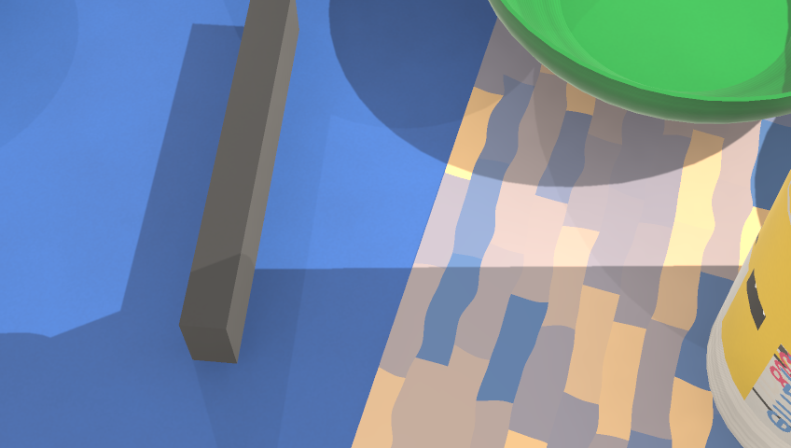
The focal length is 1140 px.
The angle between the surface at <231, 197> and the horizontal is 0°.
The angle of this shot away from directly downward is 31°.
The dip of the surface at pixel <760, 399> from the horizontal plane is 90°.
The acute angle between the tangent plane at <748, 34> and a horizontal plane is 0°.
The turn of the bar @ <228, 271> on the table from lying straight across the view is 84°.
